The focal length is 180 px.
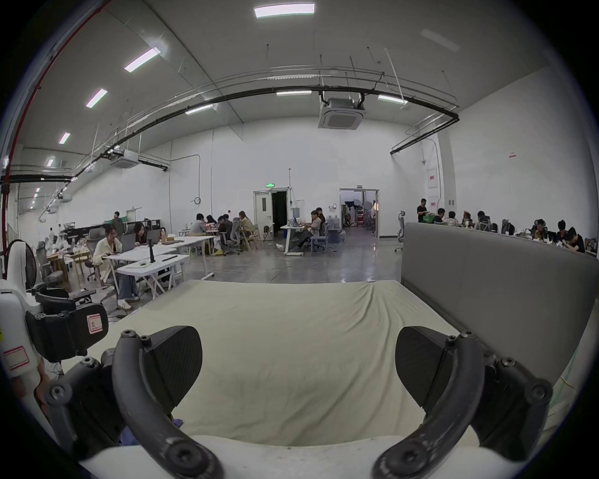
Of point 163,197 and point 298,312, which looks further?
point 163,197

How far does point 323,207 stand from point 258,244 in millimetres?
2929

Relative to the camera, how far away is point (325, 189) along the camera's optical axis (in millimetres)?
7007

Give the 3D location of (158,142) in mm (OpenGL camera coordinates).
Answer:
(-7189, 4973, -6437)

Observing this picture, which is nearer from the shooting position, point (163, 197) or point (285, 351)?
point (285, 351)

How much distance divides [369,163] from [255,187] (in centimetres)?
483.7

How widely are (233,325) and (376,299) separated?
91.7 centimetres

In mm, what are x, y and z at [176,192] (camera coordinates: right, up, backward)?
(-5865, 2272, -7164)

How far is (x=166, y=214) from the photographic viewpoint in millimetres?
7299

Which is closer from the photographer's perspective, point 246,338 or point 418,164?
point 246,338

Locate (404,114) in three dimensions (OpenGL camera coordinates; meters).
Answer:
(4.308, 5.123, -5.361)

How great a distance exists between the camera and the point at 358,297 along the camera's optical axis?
1.19 meters

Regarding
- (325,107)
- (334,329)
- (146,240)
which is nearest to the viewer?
(334,329)

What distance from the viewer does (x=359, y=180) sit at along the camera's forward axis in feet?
22.63

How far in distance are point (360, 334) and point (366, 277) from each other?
7.793 feet

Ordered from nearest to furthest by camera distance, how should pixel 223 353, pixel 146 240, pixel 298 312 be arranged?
pixel 223 353, pixel 298 312, pixel 146 240

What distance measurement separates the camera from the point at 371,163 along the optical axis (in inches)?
266.41

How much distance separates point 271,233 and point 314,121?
5.13 m

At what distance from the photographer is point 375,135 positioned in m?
6.56

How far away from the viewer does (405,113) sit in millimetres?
5280

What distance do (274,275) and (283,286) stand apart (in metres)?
1.81

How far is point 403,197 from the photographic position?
6.87 meters

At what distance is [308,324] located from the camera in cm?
90.1
